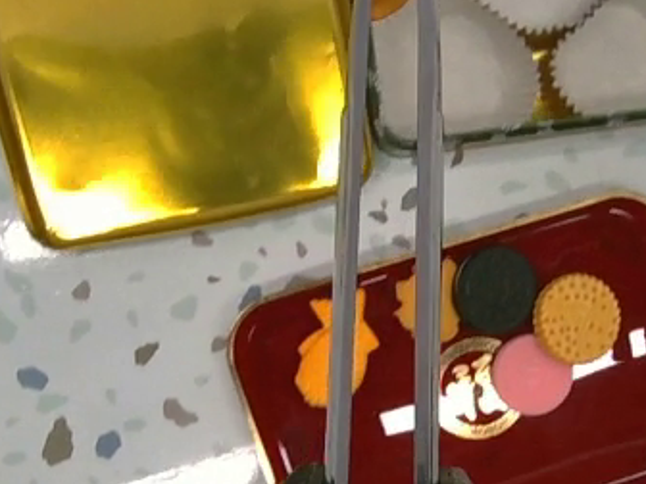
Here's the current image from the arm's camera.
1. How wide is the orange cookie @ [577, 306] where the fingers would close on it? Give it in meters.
That'd be about 0.048 meters.
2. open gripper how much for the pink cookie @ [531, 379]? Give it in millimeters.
It measures about 44 millimeters.
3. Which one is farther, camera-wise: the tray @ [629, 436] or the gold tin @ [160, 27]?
The tray is more distant.
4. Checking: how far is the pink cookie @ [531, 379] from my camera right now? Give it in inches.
Roughly 15.9 inches.
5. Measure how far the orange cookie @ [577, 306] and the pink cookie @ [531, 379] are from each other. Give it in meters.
0.046 meters or so.
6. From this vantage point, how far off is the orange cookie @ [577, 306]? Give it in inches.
It's 15.5 inches away.
